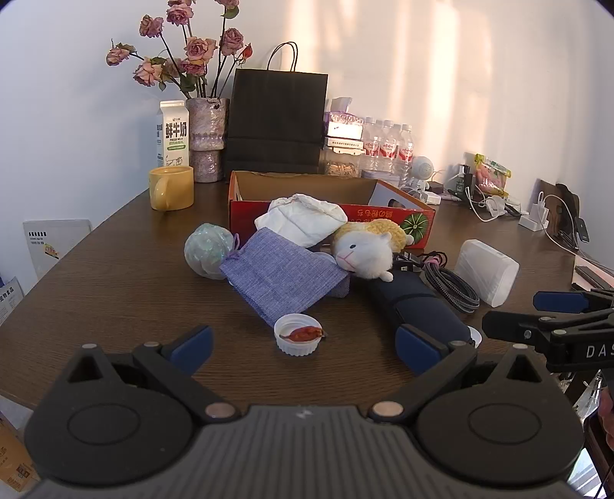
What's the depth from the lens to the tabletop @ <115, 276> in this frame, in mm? That's 305 millimeters.
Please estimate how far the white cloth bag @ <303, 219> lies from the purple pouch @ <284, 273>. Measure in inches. ~3.8 inches
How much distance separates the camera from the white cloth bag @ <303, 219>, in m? About 0.355 meters.
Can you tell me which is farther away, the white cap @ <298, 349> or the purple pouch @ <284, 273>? The purple pouch is further.
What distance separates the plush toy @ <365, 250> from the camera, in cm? The plush toy @ <365, 250> sits about 29.9 centimeters away.
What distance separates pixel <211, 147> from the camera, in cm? Roughly 70.9 centimeters.
